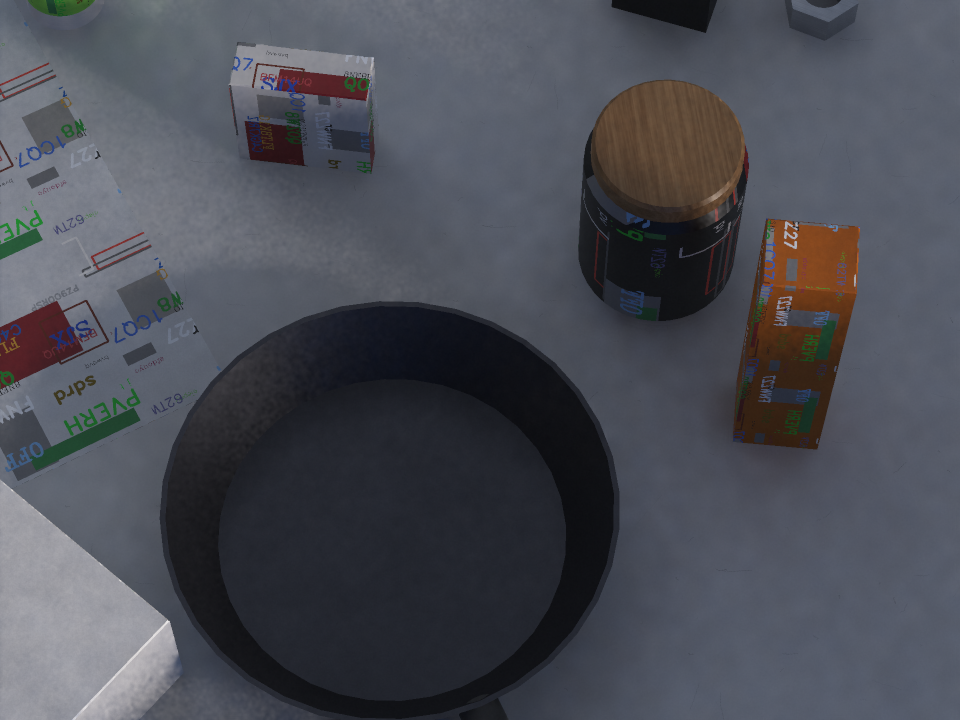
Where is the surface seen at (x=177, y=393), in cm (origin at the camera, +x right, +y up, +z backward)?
(-16.6, -1.8, -157.7)

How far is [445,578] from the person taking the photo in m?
1.525

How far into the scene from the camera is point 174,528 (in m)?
1.500

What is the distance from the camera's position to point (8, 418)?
157.1 centimetres

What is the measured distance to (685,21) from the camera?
167.6 cm

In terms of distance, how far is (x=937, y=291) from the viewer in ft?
5.265

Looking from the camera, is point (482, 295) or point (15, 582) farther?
point (482, 295)

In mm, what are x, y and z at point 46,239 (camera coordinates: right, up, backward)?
(-244, 68, -1620)

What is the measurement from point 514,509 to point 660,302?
140mm

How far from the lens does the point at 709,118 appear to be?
1.509 metres

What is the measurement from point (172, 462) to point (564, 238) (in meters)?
0.266

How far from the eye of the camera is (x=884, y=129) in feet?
5.416

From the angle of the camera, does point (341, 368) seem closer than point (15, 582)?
No

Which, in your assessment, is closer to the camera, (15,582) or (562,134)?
(15,582)

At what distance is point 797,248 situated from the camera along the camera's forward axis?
1.407 m

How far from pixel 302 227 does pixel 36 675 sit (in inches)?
12.89

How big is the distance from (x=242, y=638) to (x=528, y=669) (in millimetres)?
153

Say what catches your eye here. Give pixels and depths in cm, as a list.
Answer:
- jar (662, 200): 148.7 cm
